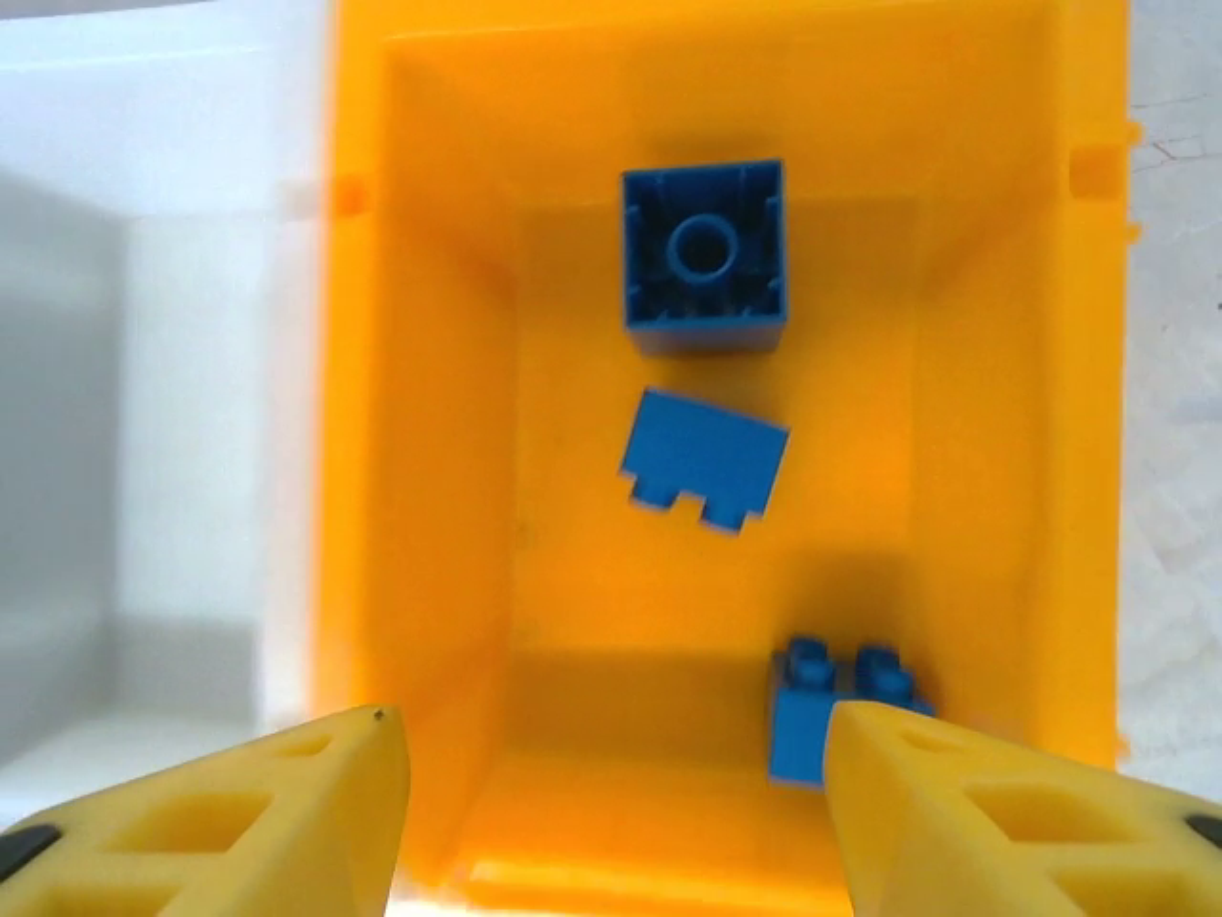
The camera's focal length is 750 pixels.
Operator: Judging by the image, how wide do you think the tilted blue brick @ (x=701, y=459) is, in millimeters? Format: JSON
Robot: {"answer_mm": 19}
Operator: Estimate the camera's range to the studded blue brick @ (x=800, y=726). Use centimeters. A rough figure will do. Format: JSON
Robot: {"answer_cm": 15}
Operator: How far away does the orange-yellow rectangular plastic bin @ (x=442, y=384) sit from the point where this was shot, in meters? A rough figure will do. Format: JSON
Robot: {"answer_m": 0.15}
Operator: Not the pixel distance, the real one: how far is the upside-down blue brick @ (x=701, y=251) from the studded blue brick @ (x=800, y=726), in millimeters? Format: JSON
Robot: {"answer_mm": 100}
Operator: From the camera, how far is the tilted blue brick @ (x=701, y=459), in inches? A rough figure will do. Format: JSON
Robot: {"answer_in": 6}
